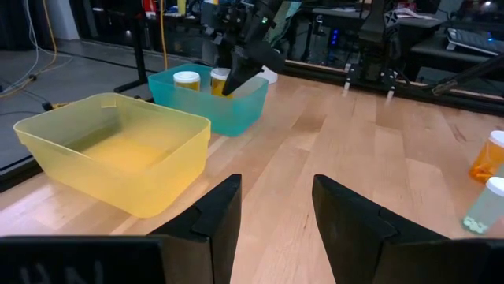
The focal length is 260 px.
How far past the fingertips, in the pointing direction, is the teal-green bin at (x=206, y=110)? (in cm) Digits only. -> 29.8
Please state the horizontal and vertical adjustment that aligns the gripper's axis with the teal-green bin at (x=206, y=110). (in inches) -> left: 3.4, down: 1.3
